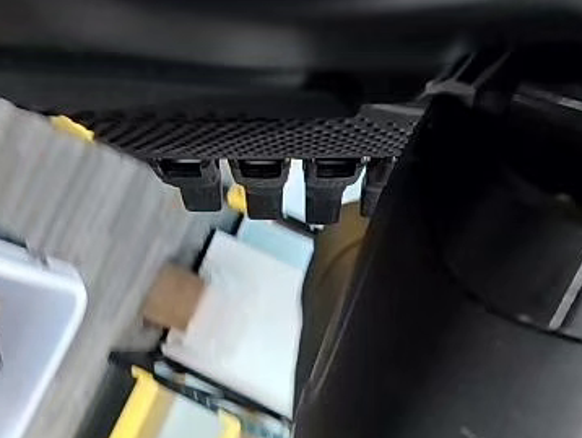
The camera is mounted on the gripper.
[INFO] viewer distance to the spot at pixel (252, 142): 8.5 centimetres
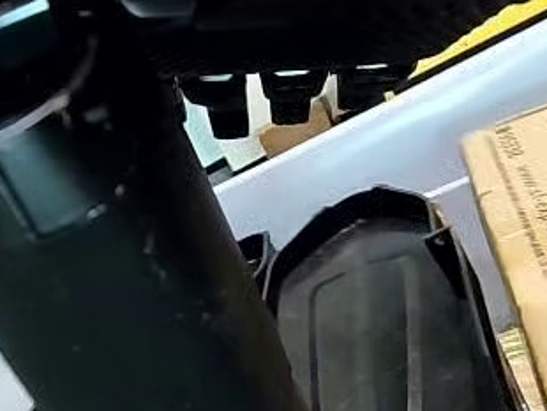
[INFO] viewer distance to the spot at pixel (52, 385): 5.9 centimetres
